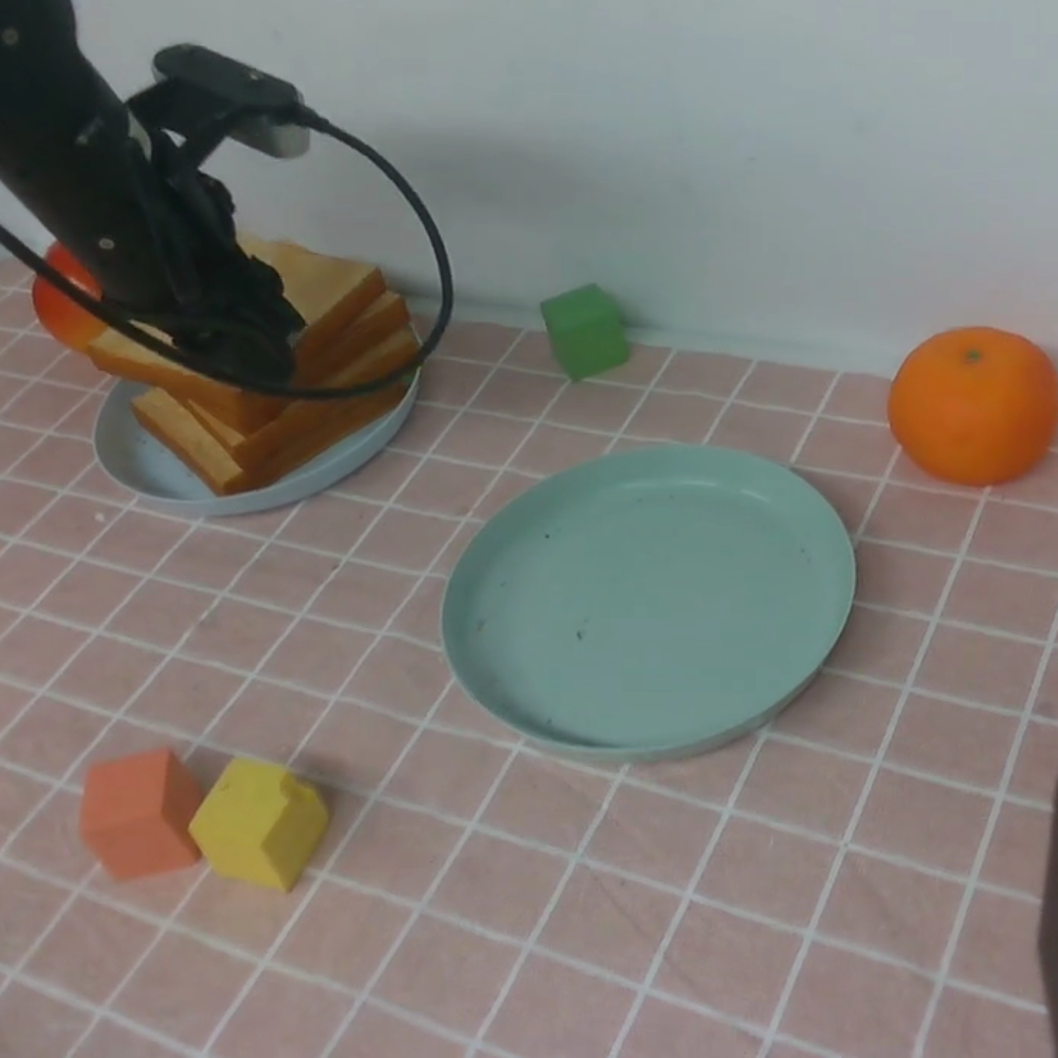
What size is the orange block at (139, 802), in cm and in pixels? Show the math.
Actual size ≈ 4.8 cm
Endpoints: (129, 757), (155, 873)
Size in pixels = √((155 − 129)² + (873 − 757)²) = 119 px
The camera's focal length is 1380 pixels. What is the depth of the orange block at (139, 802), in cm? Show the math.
Distance from the camera = focal length × actual size ÷ size in pixels = 1380 × 4.8 ÷ 119 = 55.7 cm
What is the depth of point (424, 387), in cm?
78.6
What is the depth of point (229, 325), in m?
0.64
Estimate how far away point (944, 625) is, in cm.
59.1
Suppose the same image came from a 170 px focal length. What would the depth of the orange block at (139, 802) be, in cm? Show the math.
Distance from the camera = focal length × actual size ÷ size in pixels = 170 × 4.8 ÷ 119 = 6.9 cm
